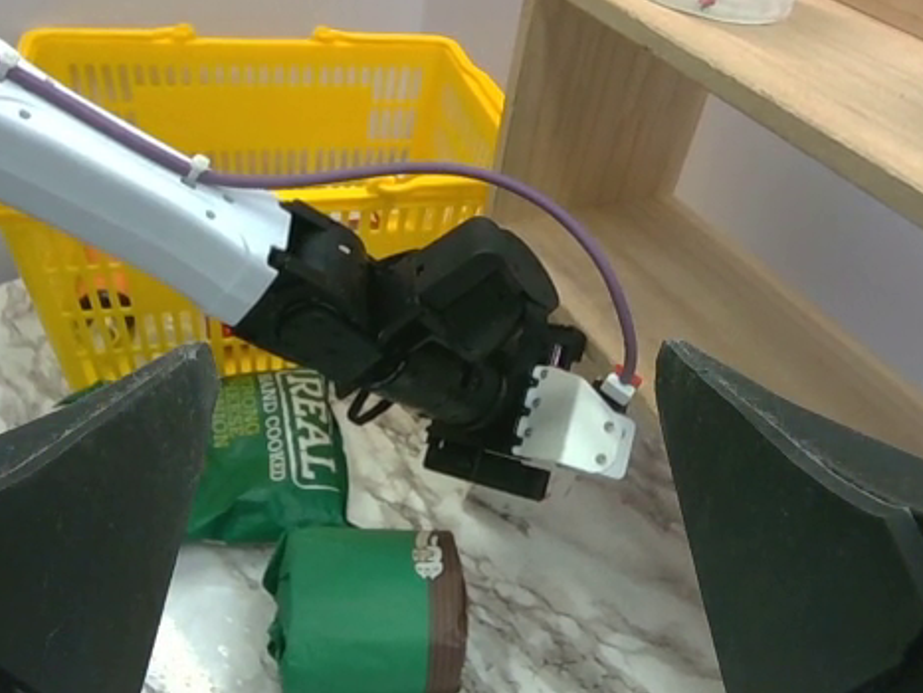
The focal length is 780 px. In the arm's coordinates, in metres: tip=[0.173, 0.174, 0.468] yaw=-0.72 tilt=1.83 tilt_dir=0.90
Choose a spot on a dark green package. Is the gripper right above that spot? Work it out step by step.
Dark green package: at (367, 634)
Where the gripper would land: below the picture
Offset right in the picture ≈ 0.000 m
Offset up in the picture ≈ 0.145 m
Picture right, in the arm's axes = (cos(yaw), sin(yaw)) = (cos(-0.72), sin(-0.72)) = (0.752, -0.659)
Picture up, in the arm's axes = (-sin(yaw), cos(yaw)) = (0.659, 0.752)
Move = offset right × picture right + offset up × picture up = 0.000 × (0.752, -0.659) + 0.145 × (0.659, 0.752) = (0.096, 0.109) m
New position = tip + move = (0.173, 0.174) + (0.096, 0.109) = (0.269, 0.283) m
Distance to move = √(0.096² + 0.109²) = 0.145 m
Lined up (within 0.02 m)? 0.145 ≥ 0.02, so no
